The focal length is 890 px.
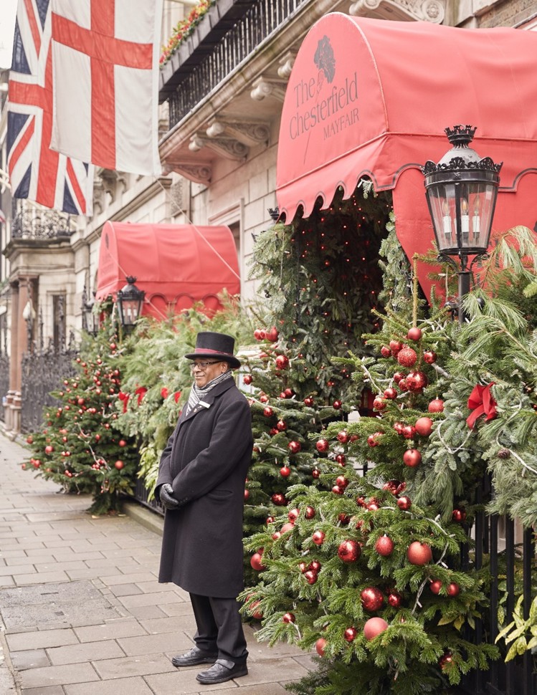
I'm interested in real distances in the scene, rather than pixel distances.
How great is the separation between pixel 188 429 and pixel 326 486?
168 centimetres

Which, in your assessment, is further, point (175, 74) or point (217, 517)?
point (175, 74)

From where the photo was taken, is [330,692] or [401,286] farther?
[401,286]

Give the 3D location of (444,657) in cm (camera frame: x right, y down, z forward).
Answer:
(77, 135, 387)

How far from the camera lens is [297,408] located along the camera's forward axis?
663 cm

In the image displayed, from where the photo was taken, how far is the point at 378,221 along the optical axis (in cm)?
691

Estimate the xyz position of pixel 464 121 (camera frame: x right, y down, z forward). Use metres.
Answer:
(1.14, -1.32, 5.16)

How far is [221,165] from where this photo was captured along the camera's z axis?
1517cm

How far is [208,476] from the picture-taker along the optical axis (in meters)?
4.84

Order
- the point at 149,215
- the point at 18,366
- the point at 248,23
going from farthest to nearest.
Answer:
the point at 18,366 → the point at 149,215 → the point at 248,23

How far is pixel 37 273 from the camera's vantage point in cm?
2925

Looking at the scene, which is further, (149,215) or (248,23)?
(149,215)

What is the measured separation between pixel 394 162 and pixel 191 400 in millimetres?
1797

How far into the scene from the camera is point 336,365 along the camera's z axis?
6.96 meters

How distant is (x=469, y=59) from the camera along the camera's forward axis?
17.5 ft

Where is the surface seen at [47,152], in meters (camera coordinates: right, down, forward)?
(-2.90, -2.57, 11.67)

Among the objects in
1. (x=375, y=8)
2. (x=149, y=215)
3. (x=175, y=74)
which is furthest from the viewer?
(x=149, y=215)

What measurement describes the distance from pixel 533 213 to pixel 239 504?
2.38 metres

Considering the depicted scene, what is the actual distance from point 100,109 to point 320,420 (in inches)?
195

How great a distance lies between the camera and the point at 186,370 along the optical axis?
26.3 ft

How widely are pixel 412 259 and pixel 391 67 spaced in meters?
1.16

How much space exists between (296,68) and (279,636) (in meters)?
4.02

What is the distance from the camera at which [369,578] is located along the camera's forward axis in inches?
155
